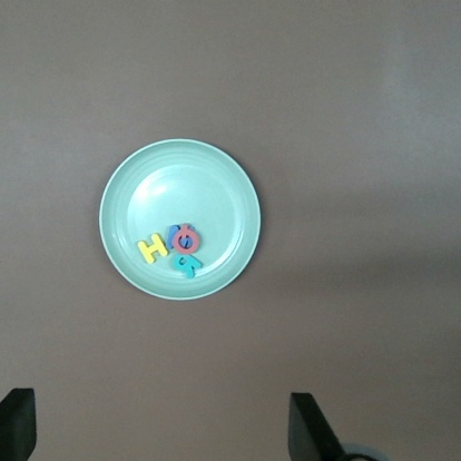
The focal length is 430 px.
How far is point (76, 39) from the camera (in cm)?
53.2
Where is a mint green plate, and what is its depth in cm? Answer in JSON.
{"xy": [176, 182], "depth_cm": 54.9}
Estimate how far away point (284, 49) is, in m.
0.52
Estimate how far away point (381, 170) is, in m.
0.54
